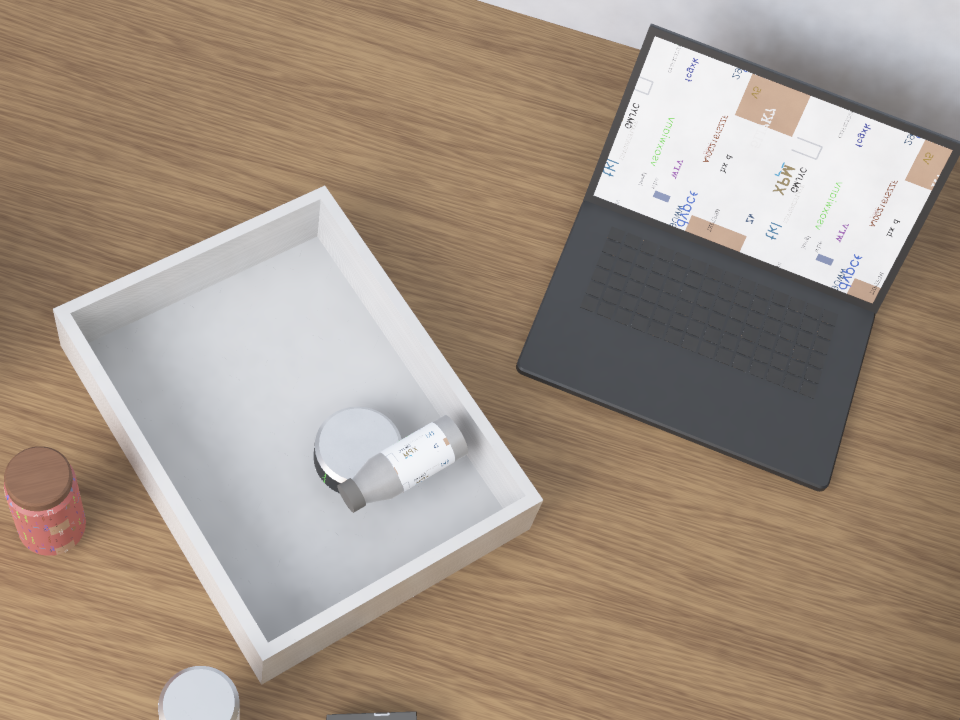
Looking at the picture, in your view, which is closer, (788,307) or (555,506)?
(555,506)

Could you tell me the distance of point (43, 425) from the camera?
147.4 centimetres

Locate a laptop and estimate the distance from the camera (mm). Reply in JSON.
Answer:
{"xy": [735, 256], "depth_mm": 1664}

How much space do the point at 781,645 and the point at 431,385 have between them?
42.5 centimetres

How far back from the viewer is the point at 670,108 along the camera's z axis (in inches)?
62.95

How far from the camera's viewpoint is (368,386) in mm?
1540

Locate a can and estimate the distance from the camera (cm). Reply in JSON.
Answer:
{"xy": [350, 443], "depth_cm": 147.0}

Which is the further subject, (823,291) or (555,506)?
(823,291)

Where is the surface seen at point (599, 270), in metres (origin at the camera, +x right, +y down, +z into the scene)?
(0.128, -0.096, 1.632)

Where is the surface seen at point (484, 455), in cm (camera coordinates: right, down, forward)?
(0.4, 9.3, 147.7)

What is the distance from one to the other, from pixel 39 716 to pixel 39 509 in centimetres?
18.9

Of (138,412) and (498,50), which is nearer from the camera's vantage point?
(138,412)

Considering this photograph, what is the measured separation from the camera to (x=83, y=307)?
1456mm

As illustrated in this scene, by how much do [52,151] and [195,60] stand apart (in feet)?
0.640

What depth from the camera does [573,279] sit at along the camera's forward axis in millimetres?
1623

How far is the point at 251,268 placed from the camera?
1584 millimetres

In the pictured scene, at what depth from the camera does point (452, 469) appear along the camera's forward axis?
1511 millimetres

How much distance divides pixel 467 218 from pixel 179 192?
30.9cm

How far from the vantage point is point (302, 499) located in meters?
1.474
